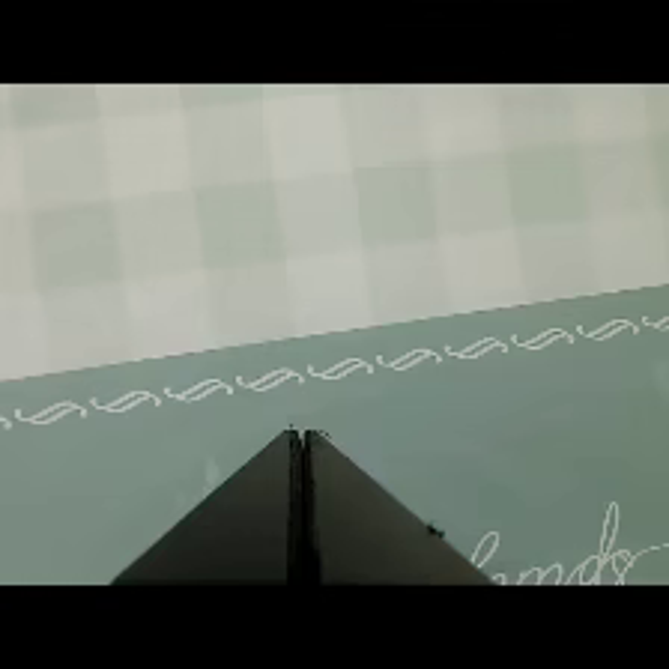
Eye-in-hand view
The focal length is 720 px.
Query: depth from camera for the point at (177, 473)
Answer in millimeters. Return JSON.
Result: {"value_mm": 345}
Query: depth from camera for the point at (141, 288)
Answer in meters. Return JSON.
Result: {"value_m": 0.343}
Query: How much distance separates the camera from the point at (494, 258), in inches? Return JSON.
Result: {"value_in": 14.1}
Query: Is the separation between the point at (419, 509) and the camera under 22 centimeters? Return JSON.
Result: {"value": false}
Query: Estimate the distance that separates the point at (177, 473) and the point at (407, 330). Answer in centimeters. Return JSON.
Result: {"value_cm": 13.2}
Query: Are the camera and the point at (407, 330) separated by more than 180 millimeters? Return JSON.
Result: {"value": true}
